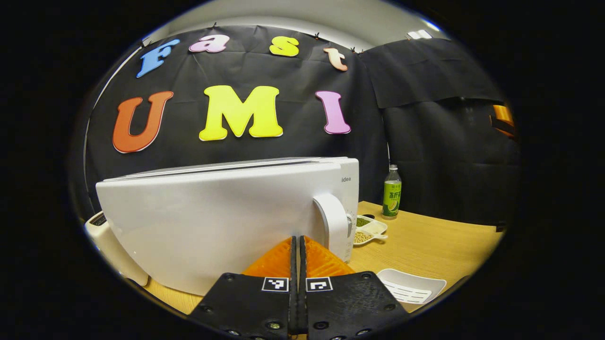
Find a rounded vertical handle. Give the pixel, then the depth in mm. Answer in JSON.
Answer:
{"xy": [333, 226], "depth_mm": 134}

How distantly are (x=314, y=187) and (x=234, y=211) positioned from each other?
0.083m

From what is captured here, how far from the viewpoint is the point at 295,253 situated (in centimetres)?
10.7

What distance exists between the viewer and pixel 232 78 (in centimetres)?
49.7

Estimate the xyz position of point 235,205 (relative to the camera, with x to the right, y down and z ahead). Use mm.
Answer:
(-58, 33, 121)

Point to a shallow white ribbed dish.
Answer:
(411, 285)

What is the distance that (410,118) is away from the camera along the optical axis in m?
0.683

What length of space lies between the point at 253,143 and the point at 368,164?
61.6 centimetres

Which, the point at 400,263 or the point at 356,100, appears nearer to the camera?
the point at 400,263

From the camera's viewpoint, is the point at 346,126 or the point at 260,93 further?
the point at 346,126

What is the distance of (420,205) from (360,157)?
52.3cm

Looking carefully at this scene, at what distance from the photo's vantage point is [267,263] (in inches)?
3.53

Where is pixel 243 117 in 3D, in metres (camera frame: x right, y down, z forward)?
(-0.229, -0.244, 0.528)

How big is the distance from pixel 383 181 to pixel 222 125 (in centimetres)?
91.7

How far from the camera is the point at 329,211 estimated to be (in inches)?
5.53

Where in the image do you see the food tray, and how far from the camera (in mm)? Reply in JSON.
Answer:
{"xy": [368, 229], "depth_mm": 379}

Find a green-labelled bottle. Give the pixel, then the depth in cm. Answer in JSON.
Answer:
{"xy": [392, 198], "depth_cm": 41.5}

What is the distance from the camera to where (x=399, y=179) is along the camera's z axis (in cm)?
41.5

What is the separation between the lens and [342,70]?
0.747 meters

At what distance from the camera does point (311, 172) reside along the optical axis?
15.2 cm

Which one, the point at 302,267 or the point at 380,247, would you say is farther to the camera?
the point at 380,247
